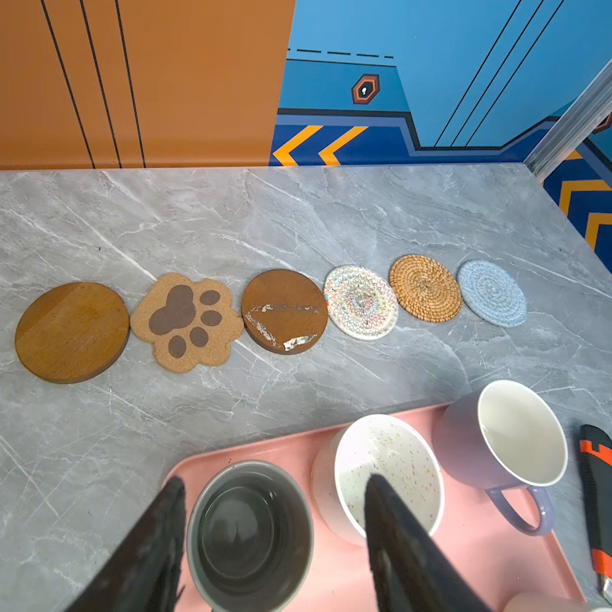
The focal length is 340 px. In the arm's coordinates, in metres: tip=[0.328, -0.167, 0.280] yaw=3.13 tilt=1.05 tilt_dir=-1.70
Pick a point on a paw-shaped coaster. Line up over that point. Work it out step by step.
Paw-shaped coaster: pixel (185, 320)
Where the gripper would land: (219, 527)
Offset right in the image ≈ -0.054 m
Offset up in the image ≈ 0.192 m
Image right, in the arm's axes = (cos(yaw), sin(yaw)) = (cos(3.13), sin(3.13)) = (-1.000, 0.012)
Image up, in the arm's axes = (-sin(yaw), cos(yaw)) = (-0.012, -1.000)
Move = offset right · image right + offset up · image up = -0.054 · (-1.000, 0.012) + 0.192 · (-0.012, -1.000) = (0.052, -0.193) m
Target = tip + move = (0.328, -0.167) + (0.052, -0.193) = (0.380, -0.360) m
Distance to move = √(0.052² + (-0.193)²) = 0.200 m
Lined up before moving (within 0.02 m)? 0.200 ≥ 0.02, so no
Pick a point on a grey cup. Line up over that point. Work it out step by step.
Grey cup: pixel (250, 528)
Where the gripper would land: (219, 527)
Offset right in the image ≈ 0.028 m
Offset up in the image ≈ -0.001 m
Image right, in the arm's axes = (cos(yaw), sin(yaw)) = (cos(3.13), sin(3.13)) = (-1.000, 0.012)
Image up, in the arm's axes = (-sin(yaw), cos(yaw)) = (-0.012, -1.000)
Move = offset right · image right + offset up · image up = 0.028 · (-1.000, 0.012) + (-0.001) · (-0.012, -1.000) = (-0.028, 0.001) m
Target = tip + move = (0.328, -0.167) + (-0.028, 0.001) = (0.300, -0.166) m
Distance to move = √((-0.028)² + 0.001²) = 0.028 m
Lined up before moving (within 0.02 m)? 0.028 ≥ 0.02, so no
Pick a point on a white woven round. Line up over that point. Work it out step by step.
White woven round: pixel (362, 302)
Where the gripper would land: (219, 527)
Offset right in the image ≈ 0.169 m
Offset up in the image ≈ 0.236 m
Image right, in the arm's axes = (cos(yaw), sin(yaw)) = (cos(3.13), sin(3.13)) = (-1.000, 0.012)
Image up, in the arm's axes = (-sin(yaw), cos(yaw)) = (-0.012, -1.000)
Move = offset right · image right + offset up · image up = 0.169 · (-1.000, 0.012) + 0.236 · (-0.012, -1.000) = (-0.172, -0.234) m
Target = tip + move = (0.328, -0.167) + (-0.172, -0.234) = (0.156, -0.401) m
Distance to move = √((-0.172)² + (-0.234)²) = 0.290 m
Lined up before moving (within 0.02 m)? 0.290 ≥ 0.02, so no
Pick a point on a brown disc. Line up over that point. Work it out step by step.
Brown disc: pixel (73, 328)
Where the gripper would land: (219, 527)
Offset right in the image ≈ -0.168 m
Offset up in the image ≈ 0.171 m
Image right, in the arm's axes = (cos(yaw), sin(yaw)) = (cos(3.13), sin(3.13)) = (-1.000, 0.012)
Image up, in the arm's axes = (-sin(yaw), cos(yaw)) = (-0.012, -1.000)
Move = offset right · image right + offset up · image up = -0.168 · (-1.000, 0.012) + 0.171 · (-0.012, -1.000) = (0.166, -0.173) m
Target = tip + move = (0.328, -0.167) + (0.166, -0.173) = (0.494, -0.340) m
Distance to move = √(0.166² + (-0.173)²) = 0.240 m
Lined up before moving (within 0.02 m)? 0.240 ≥ 0.02, so no
